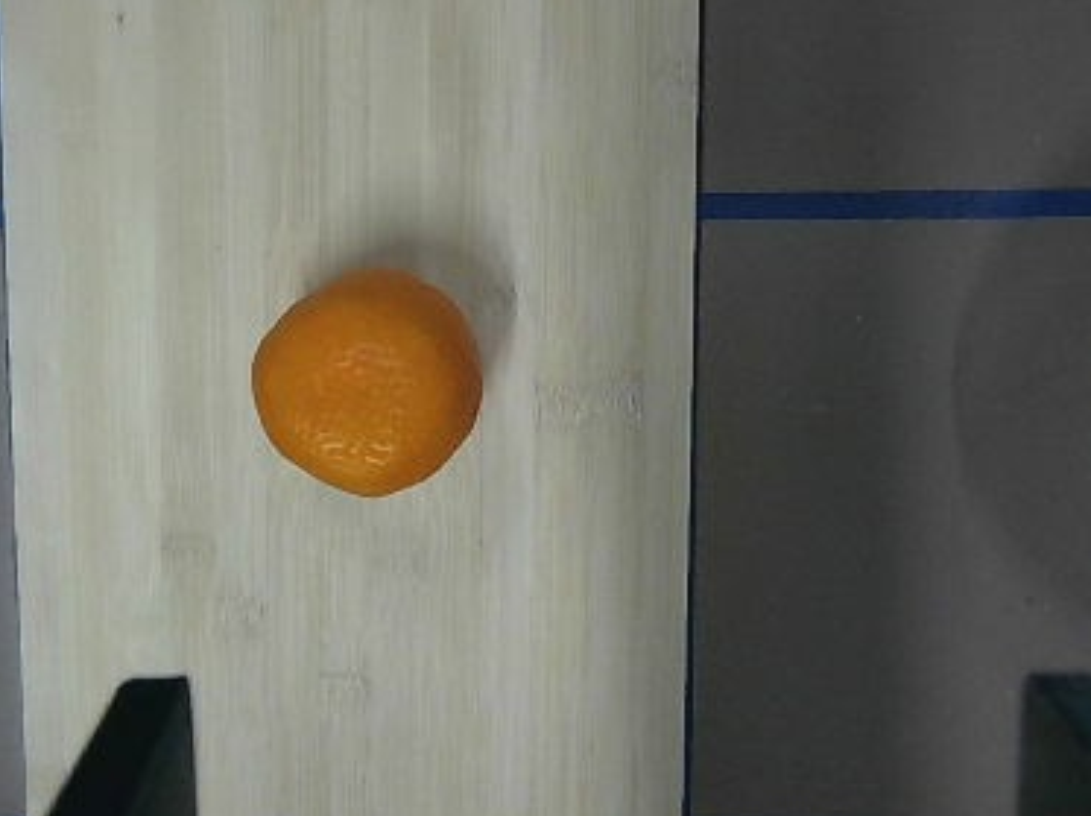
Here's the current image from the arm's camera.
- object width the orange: 71 mm
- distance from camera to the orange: 409 mm
